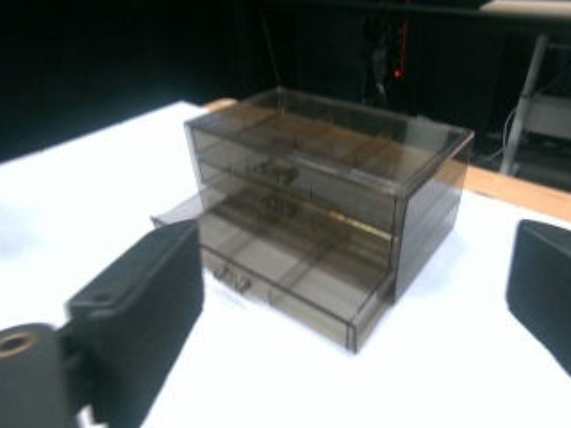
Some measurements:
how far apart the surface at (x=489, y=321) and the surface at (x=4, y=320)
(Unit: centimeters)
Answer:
38.2 centimeters
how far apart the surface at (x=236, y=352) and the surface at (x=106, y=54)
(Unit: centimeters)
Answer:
114.6 centimeters
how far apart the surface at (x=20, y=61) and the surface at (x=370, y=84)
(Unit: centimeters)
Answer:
151.8 centimeters
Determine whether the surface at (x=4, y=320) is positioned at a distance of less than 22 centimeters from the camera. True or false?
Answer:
False
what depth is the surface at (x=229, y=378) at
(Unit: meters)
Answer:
0.266 meters
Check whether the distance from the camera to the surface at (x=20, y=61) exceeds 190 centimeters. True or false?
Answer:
False
